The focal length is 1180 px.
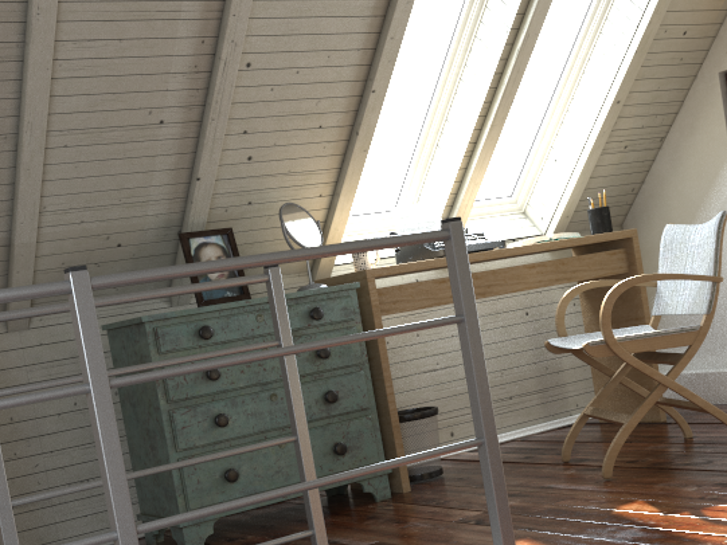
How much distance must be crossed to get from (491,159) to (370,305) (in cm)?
91

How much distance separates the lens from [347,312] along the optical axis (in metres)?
4.07

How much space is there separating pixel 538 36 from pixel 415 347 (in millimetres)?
1336

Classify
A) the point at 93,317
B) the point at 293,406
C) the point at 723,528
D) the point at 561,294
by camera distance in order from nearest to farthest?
the point at 93,317, the point at 723,528, the point at 293,406, the point at 561,294

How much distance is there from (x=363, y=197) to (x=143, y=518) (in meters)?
1.68

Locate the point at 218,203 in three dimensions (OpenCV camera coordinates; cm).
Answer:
(-51, -24, 419)

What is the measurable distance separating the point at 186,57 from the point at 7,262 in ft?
2.95

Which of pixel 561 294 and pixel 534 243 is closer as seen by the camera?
pixel 534 243

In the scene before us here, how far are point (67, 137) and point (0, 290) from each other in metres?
1.89

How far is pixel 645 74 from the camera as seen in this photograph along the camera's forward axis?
4.90 meters

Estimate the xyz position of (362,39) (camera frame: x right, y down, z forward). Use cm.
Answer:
(0, -77, 403)

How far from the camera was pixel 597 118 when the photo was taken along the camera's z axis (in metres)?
4.93

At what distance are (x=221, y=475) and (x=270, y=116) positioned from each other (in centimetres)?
122

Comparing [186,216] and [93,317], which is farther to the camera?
[186,216]

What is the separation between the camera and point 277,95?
4.01 metres

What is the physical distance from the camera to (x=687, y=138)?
5.16 meters

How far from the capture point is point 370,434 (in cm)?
406

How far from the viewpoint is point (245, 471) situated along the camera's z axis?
3.81m

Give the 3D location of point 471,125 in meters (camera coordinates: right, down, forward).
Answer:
(0.41, -0.56, 4.61)

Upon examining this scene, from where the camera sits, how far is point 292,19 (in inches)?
151

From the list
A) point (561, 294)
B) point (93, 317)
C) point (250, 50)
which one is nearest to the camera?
point (93, 317)

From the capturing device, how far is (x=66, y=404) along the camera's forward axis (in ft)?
13.5

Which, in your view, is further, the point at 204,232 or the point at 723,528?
the point at 204,232
